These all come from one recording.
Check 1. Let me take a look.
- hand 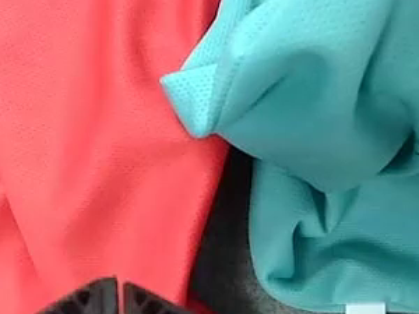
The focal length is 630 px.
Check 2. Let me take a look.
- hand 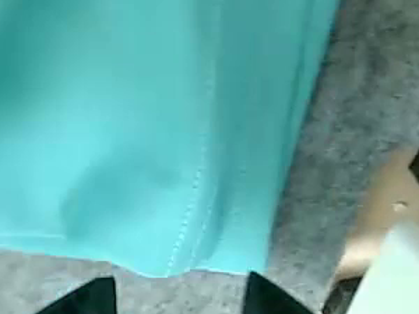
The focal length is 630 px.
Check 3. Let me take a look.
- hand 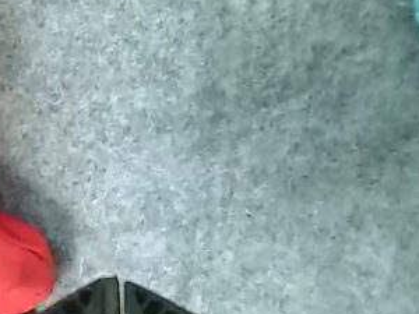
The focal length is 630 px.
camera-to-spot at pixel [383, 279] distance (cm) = 17.3
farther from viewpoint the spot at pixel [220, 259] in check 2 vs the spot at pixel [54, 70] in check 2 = spot at pixel [220, 259] in check 2
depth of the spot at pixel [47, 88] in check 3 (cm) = 17.2
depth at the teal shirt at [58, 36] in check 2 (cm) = 16.2
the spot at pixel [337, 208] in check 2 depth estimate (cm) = 19.1
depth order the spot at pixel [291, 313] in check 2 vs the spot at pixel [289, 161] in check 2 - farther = spot at pixel [289, 161] in check 2
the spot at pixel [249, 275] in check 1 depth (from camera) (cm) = 24.7
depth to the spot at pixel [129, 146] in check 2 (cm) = 17.3
